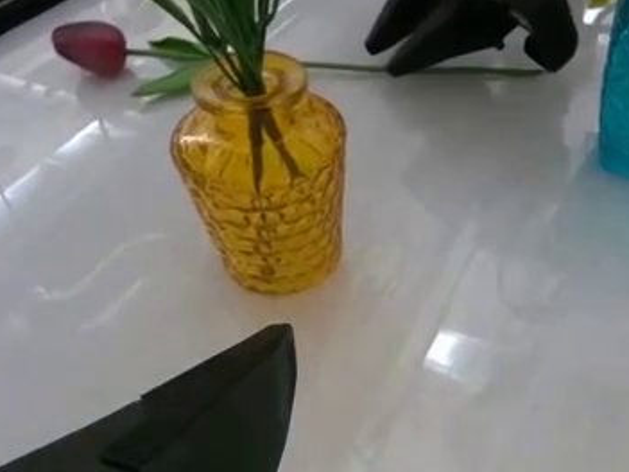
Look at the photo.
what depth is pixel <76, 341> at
28.4 cm
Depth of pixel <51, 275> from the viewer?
31.5 cm
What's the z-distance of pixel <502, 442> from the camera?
22.4 cm
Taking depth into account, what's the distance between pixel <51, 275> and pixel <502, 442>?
23.3 cm
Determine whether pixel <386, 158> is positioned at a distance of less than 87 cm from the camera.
yes
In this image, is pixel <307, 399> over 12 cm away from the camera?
yes
